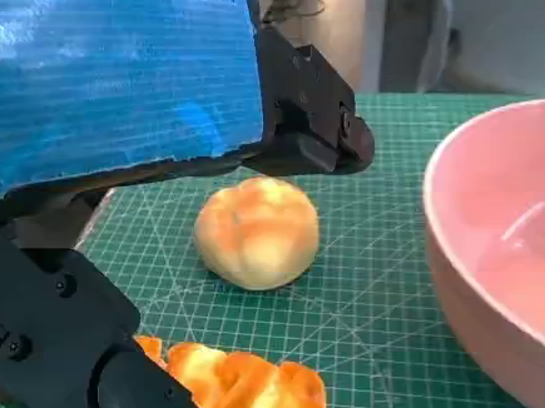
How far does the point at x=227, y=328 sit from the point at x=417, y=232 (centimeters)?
Approx. 15.0 cm

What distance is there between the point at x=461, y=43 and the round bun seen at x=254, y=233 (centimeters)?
Approx. 93.4 cm

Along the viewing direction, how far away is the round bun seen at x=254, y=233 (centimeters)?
Approx. 28.9 cm

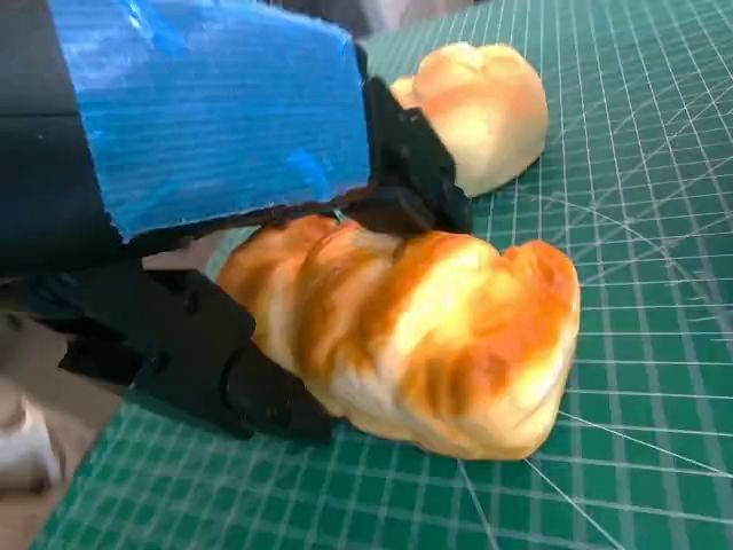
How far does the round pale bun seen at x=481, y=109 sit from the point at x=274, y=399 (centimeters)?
Approx. 13.7 cm

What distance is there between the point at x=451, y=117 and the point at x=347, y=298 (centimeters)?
Approx. 10.8 cm

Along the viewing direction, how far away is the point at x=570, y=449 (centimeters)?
Approx. 11.3 cm

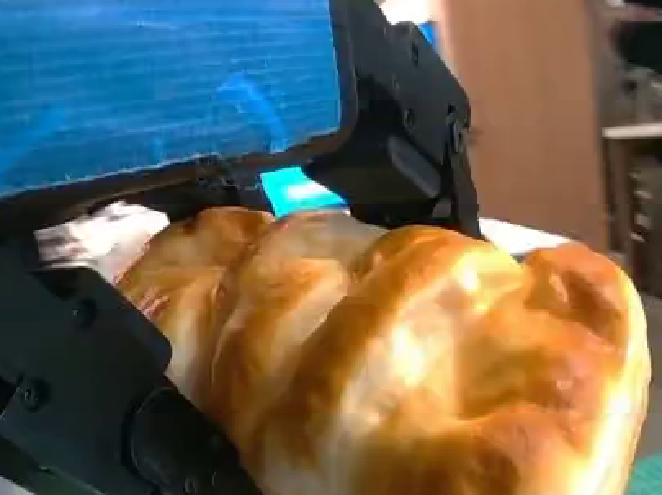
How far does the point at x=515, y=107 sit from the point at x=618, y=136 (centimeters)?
Approx. 63.7 cm

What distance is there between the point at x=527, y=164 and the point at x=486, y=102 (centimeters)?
Approx. 45.0 cm

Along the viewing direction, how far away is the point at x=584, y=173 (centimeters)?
Approx. 342.6 cm

